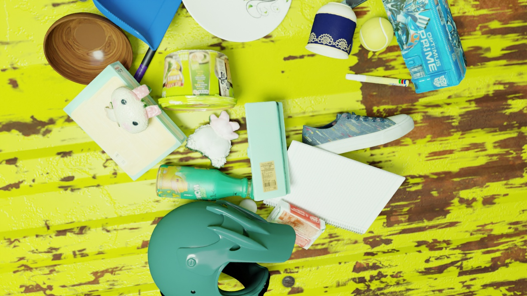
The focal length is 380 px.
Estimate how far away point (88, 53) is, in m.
0.67
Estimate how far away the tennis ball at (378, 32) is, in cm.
74.7
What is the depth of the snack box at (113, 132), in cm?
73.2
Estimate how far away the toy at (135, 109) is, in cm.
67.3
